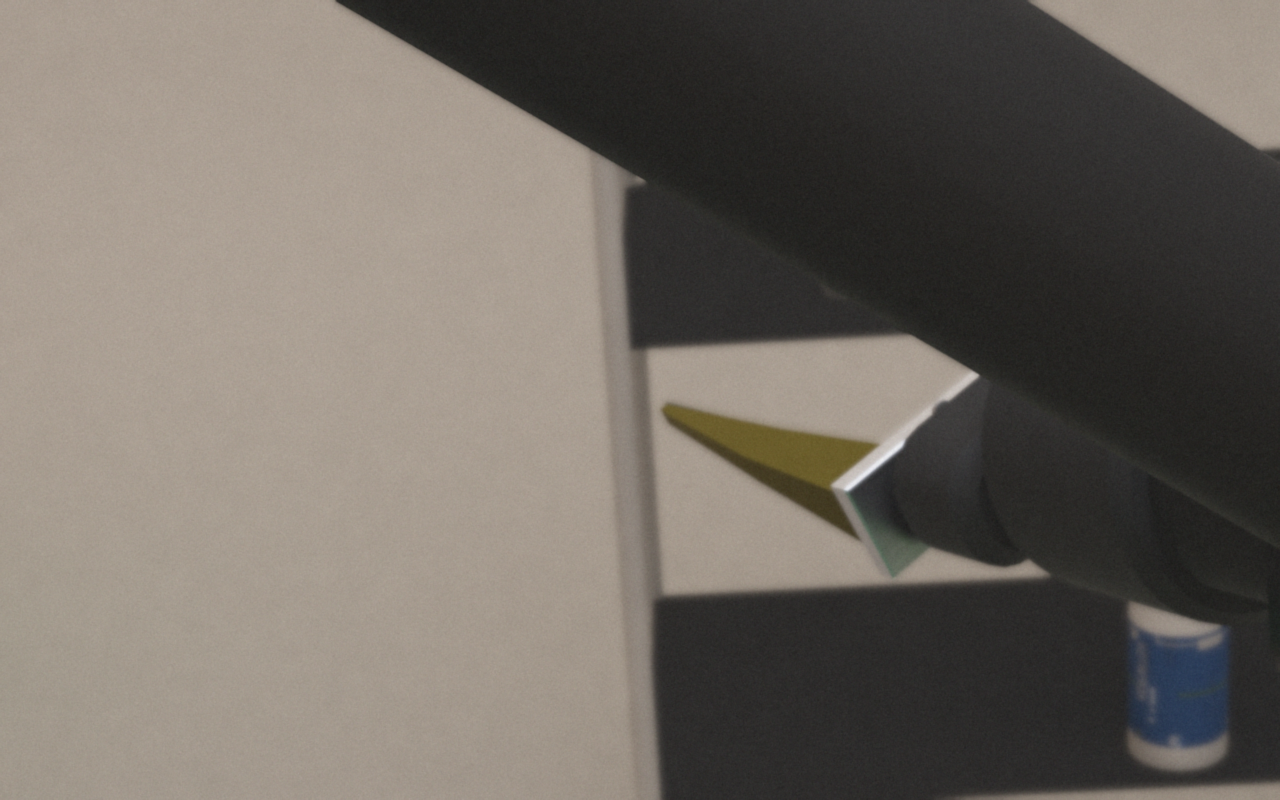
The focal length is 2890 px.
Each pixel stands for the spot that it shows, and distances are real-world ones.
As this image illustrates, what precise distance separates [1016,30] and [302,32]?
438.1 centimetres

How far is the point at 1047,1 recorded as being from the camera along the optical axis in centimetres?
461.2

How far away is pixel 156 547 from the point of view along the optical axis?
2922mm

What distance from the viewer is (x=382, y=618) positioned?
9.001 ft

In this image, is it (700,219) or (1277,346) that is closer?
(1277,346)

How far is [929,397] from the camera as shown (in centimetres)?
315.5

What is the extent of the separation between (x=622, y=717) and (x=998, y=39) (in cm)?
215.1

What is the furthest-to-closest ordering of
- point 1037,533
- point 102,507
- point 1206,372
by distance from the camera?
point 102,507 → point 1037,533 → point 1206,372

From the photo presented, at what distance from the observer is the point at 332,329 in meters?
3.460

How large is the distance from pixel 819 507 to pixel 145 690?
2094 millimetres

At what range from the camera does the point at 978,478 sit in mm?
568

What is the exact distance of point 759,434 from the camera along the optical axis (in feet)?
2.135

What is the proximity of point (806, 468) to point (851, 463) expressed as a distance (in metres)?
0.014

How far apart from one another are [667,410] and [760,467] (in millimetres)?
58

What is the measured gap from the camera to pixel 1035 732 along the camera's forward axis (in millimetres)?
1840

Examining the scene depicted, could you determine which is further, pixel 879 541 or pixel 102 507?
pixel 102 507

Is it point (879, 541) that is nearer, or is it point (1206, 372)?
point (1206, 372)

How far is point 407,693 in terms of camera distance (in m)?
2.602

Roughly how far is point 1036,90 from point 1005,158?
0.037 ft

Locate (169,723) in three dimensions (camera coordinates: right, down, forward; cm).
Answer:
(-41.9, 28.8, 257.8)

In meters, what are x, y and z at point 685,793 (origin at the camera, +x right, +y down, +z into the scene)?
(0.028, 0.244, 1.797)

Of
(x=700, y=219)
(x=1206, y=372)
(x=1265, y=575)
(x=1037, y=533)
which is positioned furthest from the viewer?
(x=700, y=219)

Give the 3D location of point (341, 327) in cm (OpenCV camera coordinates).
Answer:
(-35.7, -8.7, 346.4)
